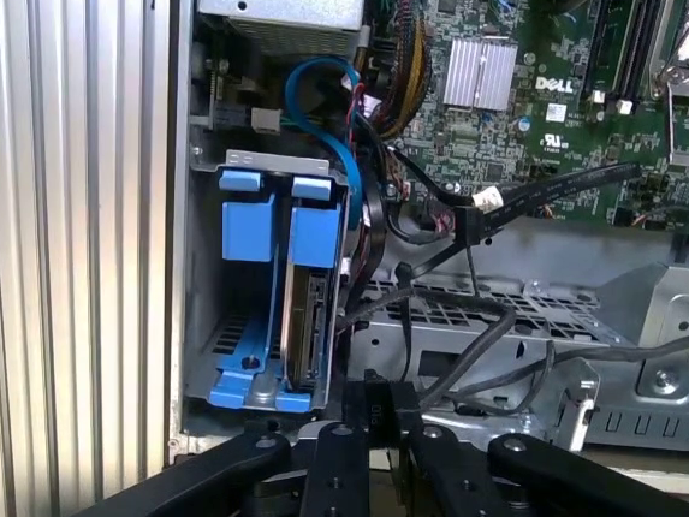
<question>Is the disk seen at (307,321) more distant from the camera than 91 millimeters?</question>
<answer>yes</answer>
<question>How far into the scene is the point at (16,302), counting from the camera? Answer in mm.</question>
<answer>About 373 millimeters.</answer>
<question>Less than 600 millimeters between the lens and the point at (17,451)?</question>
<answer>yes</answer>
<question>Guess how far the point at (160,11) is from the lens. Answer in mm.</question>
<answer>Looks like 325 millimeters.</answer>
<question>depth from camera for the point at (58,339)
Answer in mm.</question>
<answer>Depth: 382 millimeters.</answer>
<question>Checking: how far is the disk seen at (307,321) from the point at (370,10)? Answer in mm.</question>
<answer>I'd say 213 millimeters.</answer>
